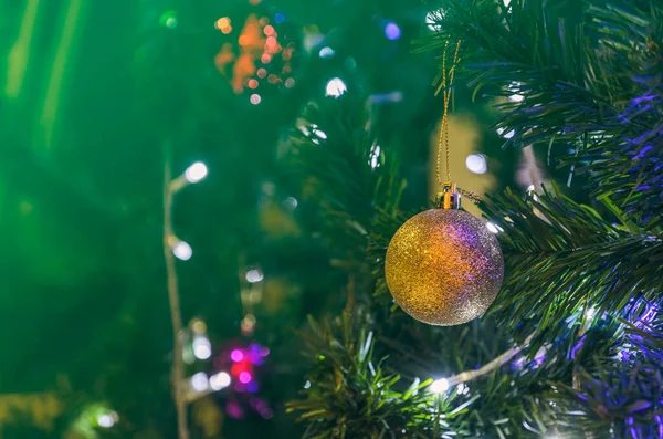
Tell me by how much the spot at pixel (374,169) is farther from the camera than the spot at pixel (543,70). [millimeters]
That's about 180 millimeters.
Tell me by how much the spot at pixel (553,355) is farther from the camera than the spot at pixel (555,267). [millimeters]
That's about 67 millimeters.
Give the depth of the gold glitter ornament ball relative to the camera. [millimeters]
Roughly 434 millimeters from the viewpoint.
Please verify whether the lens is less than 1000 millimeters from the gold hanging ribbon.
yes
